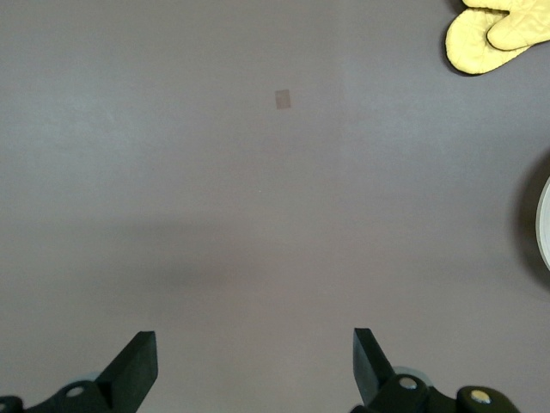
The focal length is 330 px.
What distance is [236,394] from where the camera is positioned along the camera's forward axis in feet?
2.068

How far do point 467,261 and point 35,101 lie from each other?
792 mm

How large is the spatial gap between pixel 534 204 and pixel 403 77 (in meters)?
0.308

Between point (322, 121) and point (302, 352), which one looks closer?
point (322, 121)

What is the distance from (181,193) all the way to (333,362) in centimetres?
41.2

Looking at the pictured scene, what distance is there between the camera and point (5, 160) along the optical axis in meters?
0.582

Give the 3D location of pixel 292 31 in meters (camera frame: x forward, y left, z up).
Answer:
(0.531, -0.024, 0.287)

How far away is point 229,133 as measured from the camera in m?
0.558

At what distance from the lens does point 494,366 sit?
0.599m

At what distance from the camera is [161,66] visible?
1.797 ft

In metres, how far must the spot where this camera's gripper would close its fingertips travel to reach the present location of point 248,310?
0.456

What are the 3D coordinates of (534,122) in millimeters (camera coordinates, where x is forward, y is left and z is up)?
(535, -417, 142)

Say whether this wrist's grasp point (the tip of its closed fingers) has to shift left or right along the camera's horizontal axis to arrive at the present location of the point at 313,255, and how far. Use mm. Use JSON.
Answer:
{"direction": "right", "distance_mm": 72}

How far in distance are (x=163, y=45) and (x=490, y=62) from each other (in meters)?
0.518

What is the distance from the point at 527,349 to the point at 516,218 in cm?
24.1

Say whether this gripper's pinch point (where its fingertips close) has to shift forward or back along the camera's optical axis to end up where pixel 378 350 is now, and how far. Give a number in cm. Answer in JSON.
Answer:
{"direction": "back", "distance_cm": 3.7}

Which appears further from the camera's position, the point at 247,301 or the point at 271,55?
the point at 247,301

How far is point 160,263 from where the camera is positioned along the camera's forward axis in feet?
1.961

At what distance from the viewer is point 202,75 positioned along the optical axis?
0.547 m

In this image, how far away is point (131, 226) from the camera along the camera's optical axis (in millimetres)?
590

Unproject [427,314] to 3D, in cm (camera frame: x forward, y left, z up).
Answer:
(59.0, -26.7, -18.6)

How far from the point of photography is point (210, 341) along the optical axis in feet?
2.021

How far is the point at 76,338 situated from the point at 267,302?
37.5cm

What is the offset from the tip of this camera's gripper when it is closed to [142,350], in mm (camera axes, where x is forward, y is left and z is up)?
(-29, 45, 5)

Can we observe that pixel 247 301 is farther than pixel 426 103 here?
Yes
